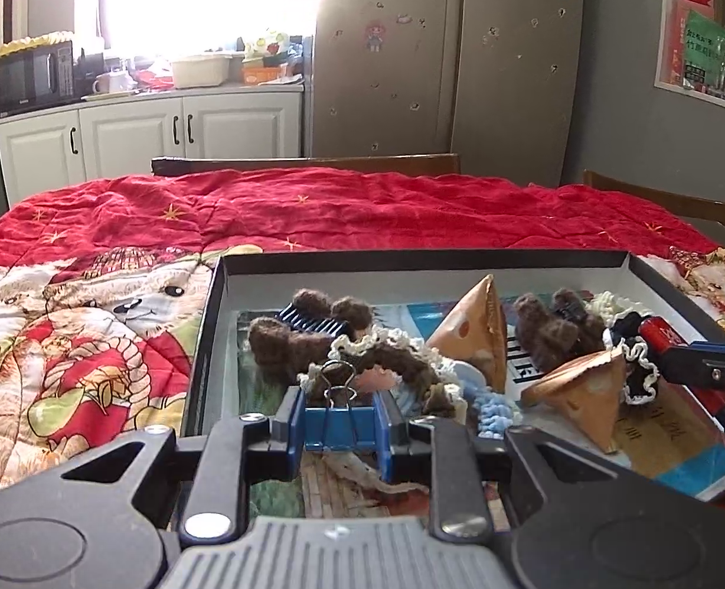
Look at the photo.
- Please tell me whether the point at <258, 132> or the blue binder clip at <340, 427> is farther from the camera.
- Of the point at <258, 132> and the blue binder clip at <340, 427>, the camera is farther from the point at <258, 132>.
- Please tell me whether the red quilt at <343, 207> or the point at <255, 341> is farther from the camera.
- Of the red quilt at <343, 207> and the point at <255, 341>, the camera is farther from the red quilt at <343, 207>.
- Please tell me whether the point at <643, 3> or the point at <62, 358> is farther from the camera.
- Of the point at <643, 3> and the point at <62, 358>, the camera is farther from the point at <643, 3>.
